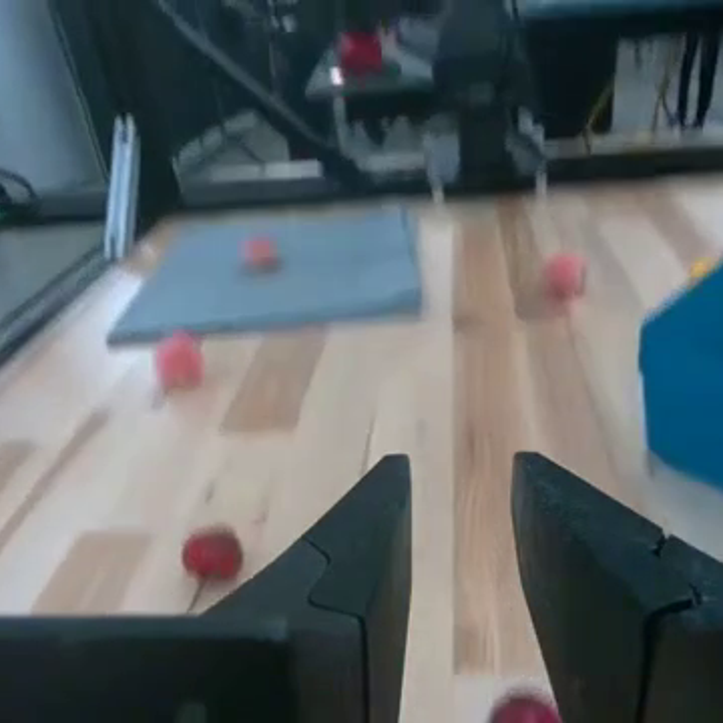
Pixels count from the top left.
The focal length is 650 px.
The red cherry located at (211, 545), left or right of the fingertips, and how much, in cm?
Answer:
8.8 centimeters to the left
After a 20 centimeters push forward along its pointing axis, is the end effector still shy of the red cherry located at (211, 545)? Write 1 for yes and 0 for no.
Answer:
0
